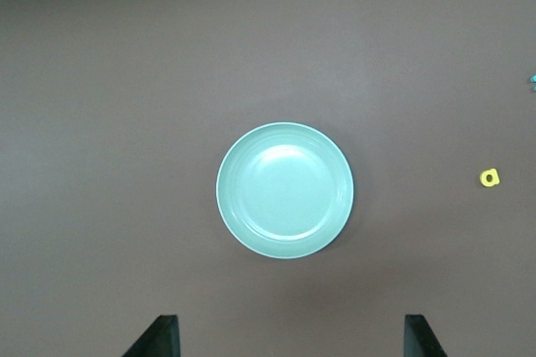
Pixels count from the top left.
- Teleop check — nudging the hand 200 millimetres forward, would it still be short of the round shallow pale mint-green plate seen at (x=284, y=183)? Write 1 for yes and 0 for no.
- 1
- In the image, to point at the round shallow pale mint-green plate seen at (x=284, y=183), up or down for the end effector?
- Up.
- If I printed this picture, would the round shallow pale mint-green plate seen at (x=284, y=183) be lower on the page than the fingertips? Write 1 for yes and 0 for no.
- 0.
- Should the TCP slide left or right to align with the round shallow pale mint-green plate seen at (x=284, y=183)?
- Left.
